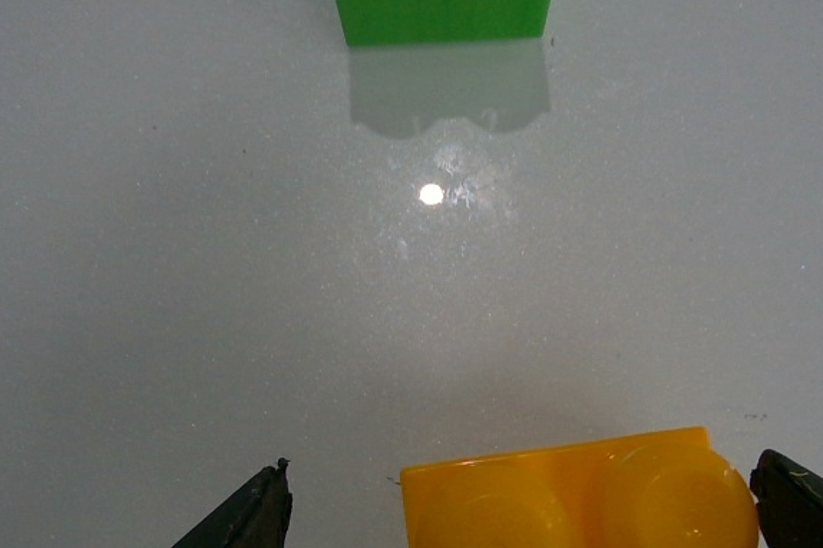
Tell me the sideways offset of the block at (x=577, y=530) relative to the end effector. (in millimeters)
Right by 13 mm.

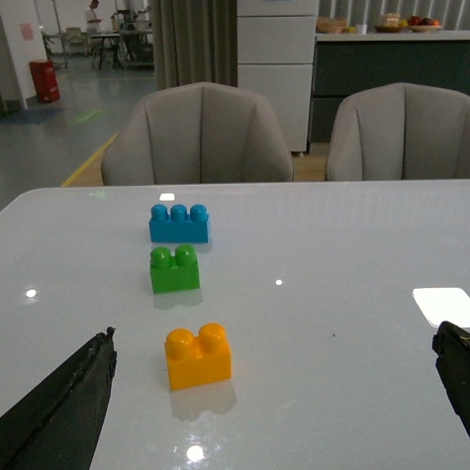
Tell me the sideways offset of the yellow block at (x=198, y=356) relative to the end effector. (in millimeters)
Left by 38 mm.

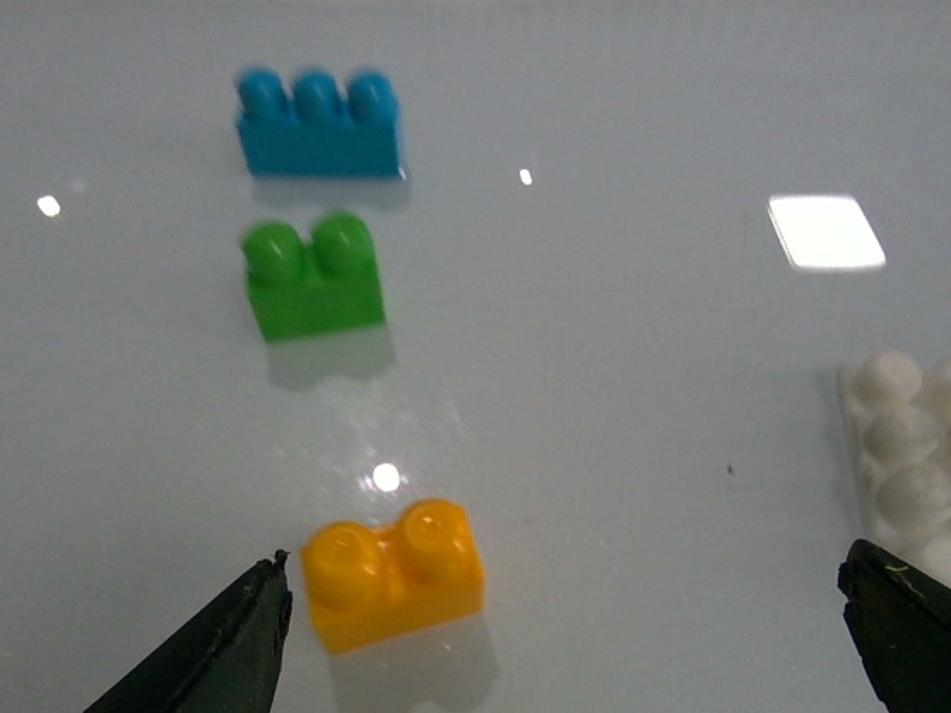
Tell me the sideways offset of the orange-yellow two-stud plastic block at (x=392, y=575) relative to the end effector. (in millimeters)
Left by 41 mm.

